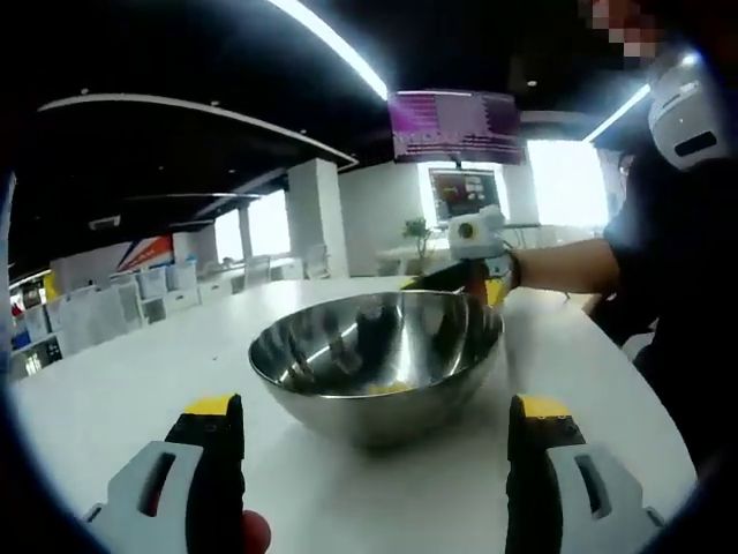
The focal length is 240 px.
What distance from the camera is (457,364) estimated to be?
20.5cm

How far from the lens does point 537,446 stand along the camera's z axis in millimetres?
55

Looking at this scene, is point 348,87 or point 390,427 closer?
point 390,427

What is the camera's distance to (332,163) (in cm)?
447.4

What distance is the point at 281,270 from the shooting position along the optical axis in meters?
2.792

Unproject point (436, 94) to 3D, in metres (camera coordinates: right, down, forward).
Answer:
(0.252, -0.782, 0.779)

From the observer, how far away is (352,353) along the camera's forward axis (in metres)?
0.233

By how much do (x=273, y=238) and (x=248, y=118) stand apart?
10.745 feet

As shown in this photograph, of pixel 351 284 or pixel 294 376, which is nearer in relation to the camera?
pixel 294 376

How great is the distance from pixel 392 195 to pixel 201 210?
16.445 feet

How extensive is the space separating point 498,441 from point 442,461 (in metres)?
0.046

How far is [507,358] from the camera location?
25.2 centimetres

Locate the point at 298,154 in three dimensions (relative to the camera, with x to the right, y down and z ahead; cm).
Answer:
(-141.6, -230.4, 385.2)

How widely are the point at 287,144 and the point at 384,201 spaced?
2232 mm

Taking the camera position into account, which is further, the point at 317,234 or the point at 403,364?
the point at 317,234

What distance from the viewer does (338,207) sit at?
4.662m

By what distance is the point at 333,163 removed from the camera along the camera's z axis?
14.776ft
